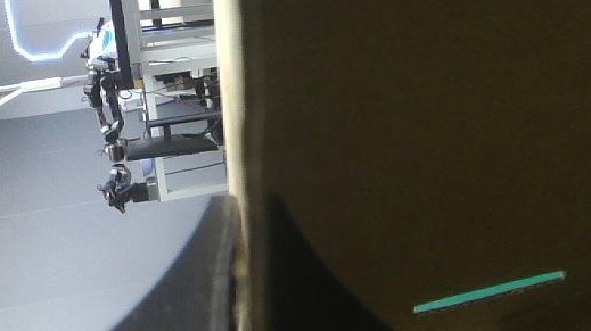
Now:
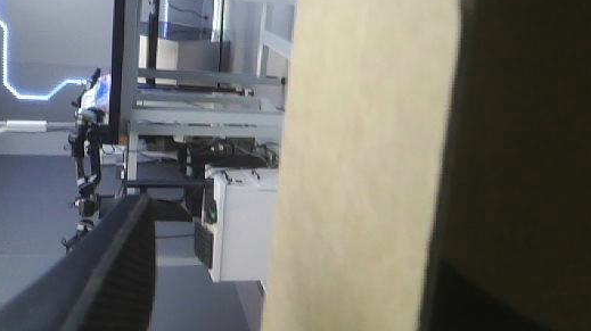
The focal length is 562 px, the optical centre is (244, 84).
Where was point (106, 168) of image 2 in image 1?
[128, 114]
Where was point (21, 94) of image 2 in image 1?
[33, 56]
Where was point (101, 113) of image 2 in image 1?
[112, 60]
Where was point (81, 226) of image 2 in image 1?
[114, 171]
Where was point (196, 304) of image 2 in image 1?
hidden
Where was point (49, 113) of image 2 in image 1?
[63, 69]
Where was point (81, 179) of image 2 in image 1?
[104, 126]
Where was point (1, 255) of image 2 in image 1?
[45, 211]
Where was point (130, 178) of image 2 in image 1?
[152, 117]
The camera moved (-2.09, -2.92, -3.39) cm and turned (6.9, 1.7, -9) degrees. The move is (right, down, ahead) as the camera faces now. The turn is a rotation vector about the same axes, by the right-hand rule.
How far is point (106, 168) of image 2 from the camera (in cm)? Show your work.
In image 1: (128, 114)
Lens distortion: small
Corrected for the turn = (128, 114) rotated by (-6.9, -1.7, 9) degrees = (100, 162)
Disparity in x = 100 - 106 = -6 px, too small to triangulate
Depth by eye ≈ 274.3 cm
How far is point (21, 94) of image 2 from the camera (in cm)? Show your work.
In image 1: (33, 56)
Lens distortion: small
Corrected for the turn = (33, 56) rotated by (-6.9, -1.7, 9) degrees = (16, 89)
Disparity in x = 16 - 21 = -5 px, too small to triangulate
Depth by eye ≈ 458.0 cm
